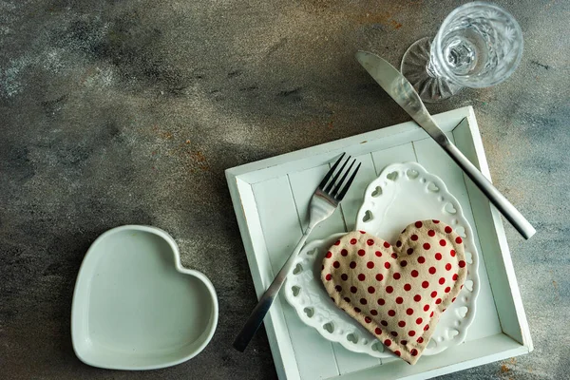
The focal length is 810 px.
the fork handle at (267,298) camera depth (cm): 70.7
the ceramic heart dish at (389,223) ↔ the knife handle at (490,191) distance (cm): 9.4
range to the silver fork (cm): 72.5
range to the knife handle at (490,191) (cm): 71.5
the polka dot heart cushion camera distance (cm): 69.4
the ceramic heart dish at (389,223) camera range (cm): 72.5
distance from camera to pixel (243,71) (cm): 75.3
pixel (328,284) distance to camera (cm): 70.6
